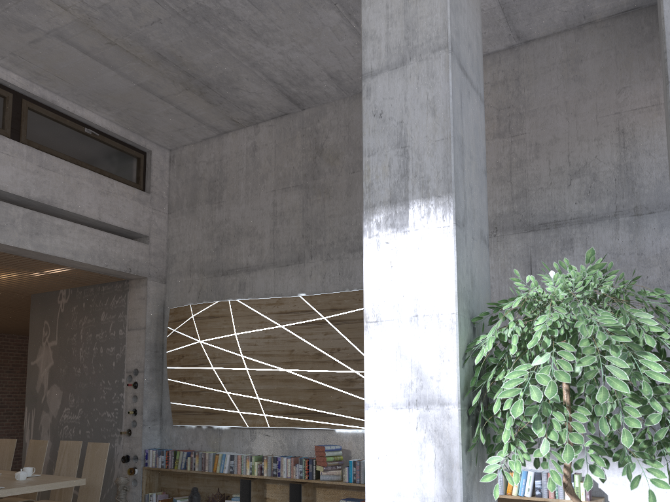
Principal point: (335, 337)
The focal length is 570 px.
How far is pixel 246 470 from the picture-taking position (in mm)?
6492

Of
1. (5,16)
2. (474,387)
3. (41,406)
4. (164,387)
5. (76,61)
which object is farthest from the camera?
(41,406)

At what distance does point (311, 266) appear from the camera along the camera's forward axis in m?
6.66

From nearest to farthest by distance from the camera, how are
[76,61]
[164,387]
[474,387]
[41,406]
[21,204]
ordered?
[474,387] < [76,61] < [21,204] < [164,387] < [41,406]

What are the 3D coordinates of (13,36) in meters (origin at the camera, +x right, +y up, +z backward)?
(-3.09, 2.89, -5.51)

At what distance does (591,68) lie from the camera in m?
5.31

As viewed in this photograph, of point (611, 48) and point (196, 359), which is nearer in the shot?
point (611, 48)

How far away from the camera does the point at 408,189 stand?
92.8 inches

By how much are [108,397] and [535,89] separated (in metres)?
6.32

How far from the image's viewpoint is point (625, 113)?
5.13 meters

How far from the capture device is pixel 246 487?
649 centimetres

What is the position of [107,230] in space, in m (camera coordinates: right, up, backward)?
(-2.91, 1.37, -7.35)

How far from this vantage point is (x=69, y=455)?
6.51 meters

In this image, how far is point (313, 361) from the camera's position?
21.1ft

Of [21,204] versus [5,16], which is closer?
[5,16]

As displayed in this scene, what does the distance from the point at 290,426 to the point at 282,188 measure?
113 inches

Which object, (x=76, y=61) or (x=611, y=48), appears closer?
(x=611, y=48)

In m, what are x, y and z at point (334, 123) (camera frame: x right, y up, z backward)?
(0.00, 2.49, -6.68)

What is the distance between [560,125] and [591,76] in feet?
1.64

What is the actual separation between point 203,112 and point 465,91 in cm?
526

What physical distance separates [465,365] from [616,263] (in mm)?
3504

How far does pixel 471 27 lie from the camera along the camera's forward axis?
103 inches

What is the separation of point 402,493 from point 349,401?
12.9ft
